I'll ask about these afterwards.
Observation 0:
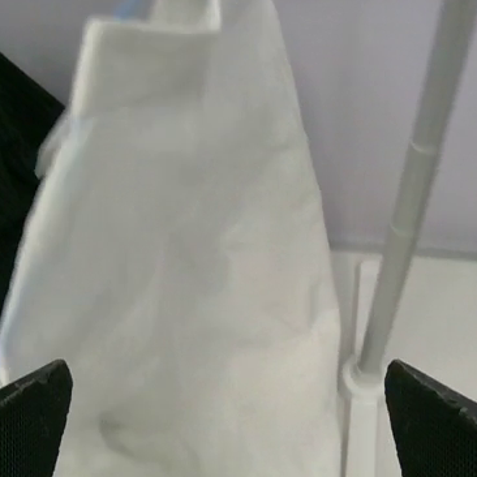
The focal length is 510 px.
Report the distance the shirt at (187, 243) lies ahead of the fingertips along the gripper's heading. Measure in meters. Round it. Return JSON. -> {"answer_m": 0.20}
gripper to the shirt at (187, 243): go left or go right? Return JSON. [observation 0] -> {"answer": "left"}
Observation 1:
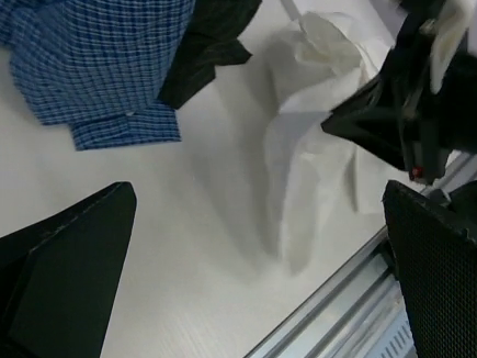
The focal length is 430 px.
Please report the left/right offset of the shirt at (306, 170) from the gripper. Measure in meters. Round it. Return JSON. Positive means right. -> {"right_m": 0.06}
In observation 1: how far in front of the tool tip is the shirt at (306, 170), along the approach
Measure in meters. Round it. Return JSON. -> {"answer_m": 0.20}
